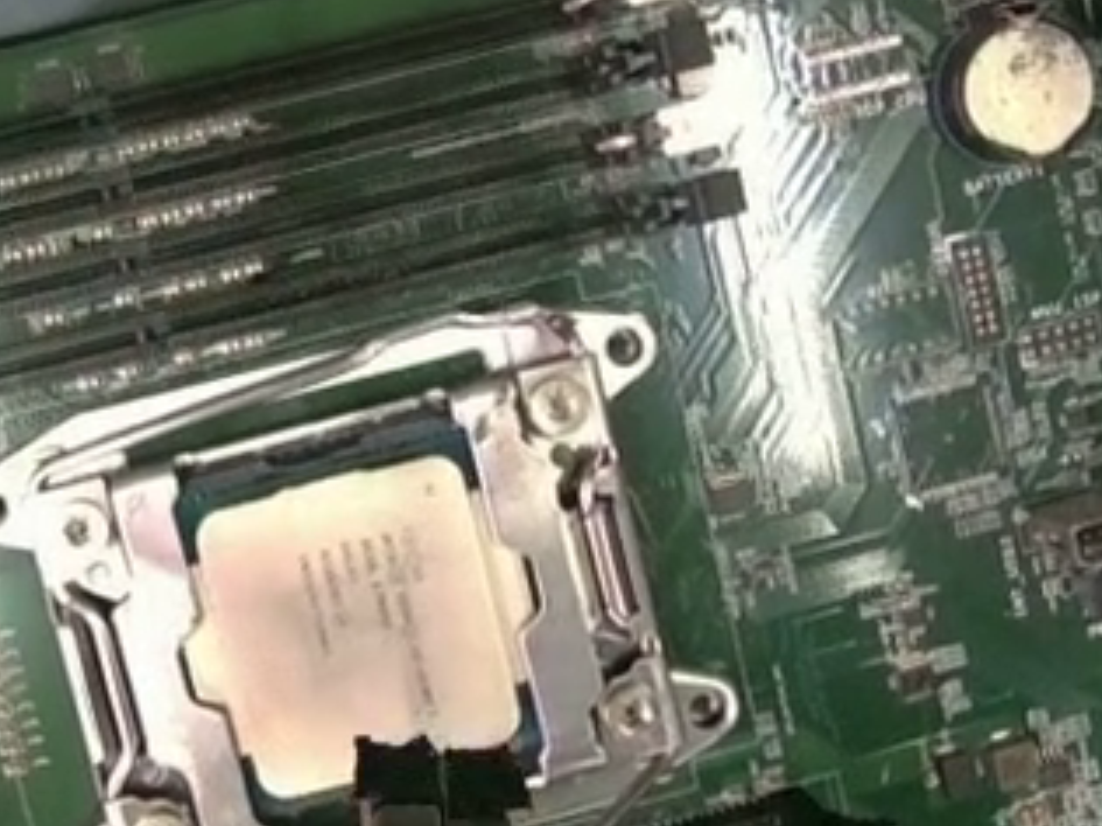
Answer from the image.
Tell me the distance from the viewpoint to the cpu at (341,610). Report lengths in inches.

~7.7 inches

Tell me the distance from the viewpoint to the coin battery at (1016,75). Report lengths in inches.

~8.0 inches

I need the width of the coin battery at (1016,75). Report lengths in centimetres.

~2.4 centimetres

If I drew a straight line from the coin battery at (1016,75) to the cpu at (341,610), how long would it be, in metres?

~0.126 metres

